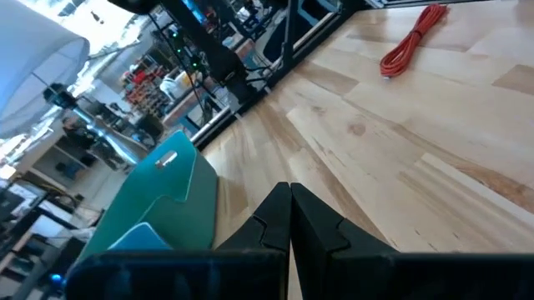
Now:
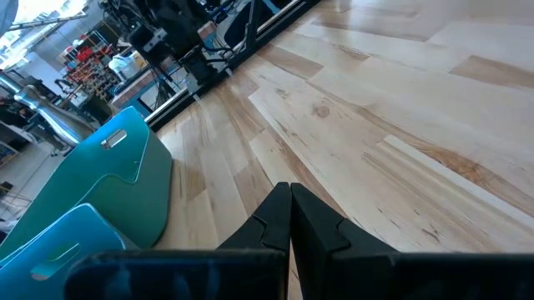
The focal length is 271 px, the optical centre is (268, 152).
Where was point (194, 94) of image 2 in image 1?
[236, 113]
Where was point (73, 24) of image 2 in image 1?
[129, 51]
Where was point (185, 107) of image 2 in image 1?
[228, 125]
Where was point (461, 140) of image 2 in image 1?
[505, 159]
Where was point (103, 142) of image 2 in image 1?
[157, 162]
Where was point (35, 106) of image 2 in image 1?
[102, 133]
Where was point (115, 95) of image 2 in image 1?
[166, 114]
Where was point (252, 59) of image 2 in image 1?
[289, 76]
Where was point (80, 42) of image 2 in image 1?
[135, 66]
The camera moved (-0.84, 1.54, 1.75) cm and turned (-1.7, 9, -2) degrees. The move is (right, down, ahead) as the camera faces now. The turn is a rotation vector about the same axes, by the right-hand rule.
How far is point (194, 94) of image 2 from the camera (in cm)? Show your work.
In image 1: (236, 113)
Lens distortion: small
Corrected for the turn = (236, 113) rotated by (1.7, -9, 2) degrees = (193, 101)
Shift in y = 101 - 94 = 7 px, too small to triangulate
Depth by eye ≈ 70.6 cm
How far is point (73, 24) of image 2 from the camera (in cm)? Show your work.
In image 1: (129, 51)
Lens distortion: small
Corrected for the turn = (129, 51) rotated by (1.7, -9, 2) degrees = (72, 25)
Shift in x = 72 - 73 = -1 px, too small to triangulate
Depth by eye ≈ 393.5 cm
